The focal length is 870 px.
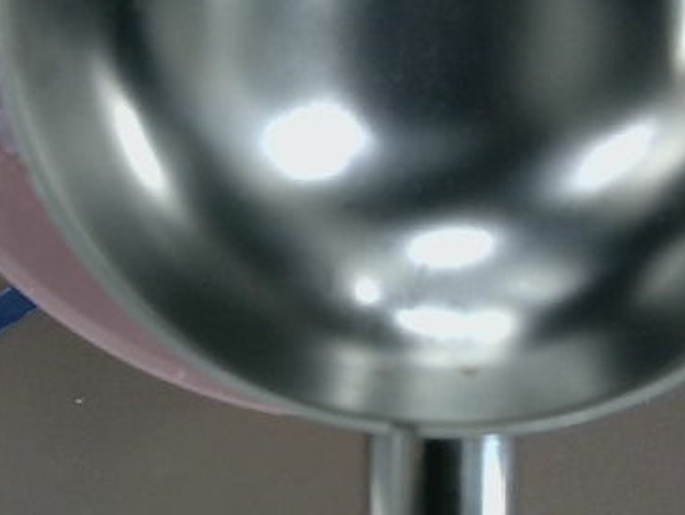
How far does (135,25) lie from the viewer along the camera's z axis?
0.112 meters

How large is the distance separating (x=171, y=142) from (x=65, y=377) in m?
0.165

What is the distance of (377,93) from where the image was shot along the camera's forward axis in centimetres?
12.0

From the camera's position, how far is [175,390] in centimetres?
25.5

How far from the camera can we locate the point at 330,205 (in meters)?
0.117

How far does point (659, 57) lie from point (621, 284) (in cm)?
3.1

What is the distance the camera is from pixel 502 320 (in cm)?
11.3

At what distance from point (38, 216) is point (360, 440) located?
0.118m

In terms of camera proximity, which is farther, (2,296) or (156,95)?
(2,296)

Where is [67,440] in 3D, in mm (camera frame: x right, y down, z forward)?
(-82, 54, 259)

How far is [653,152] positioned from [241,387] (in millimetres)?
63

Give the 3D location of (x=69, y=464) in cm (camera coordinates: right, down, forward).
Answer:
(-8.2, 6.2, 25.9)

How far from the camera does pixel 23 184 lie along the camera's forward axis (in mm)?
178

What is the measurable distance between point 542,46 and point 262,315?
53 millimetres

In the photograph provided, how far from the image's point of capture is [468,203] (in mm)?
119

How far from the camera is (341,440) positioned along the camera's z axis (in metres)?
0.251

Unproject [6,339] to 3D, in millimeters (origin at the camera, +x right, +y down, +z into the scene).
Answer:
(-100, 25, 259)

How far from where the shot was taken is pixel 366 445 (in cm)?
10.6

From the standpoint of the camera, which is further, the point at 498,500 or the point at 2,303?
the point at 2,303

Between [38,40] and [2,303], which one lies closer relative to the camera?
[38,40]
